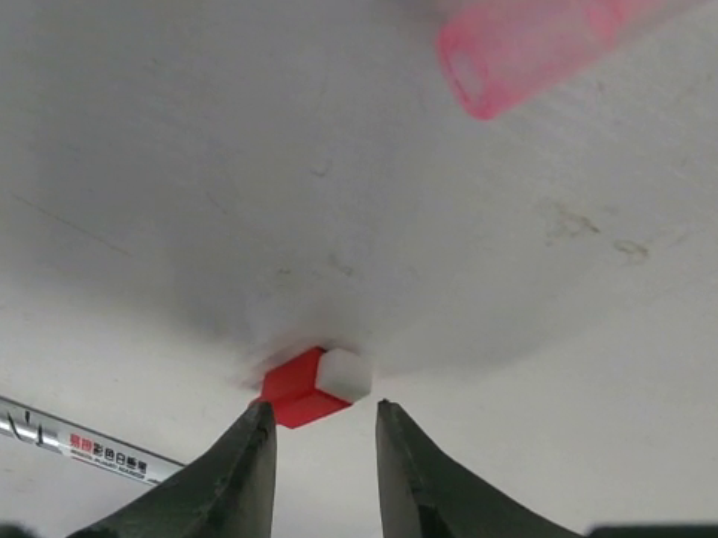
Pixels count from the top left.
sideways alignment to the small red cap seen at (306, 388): Left: 0.2 inches.
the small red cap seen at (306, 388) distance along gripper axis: 0.2 inches.
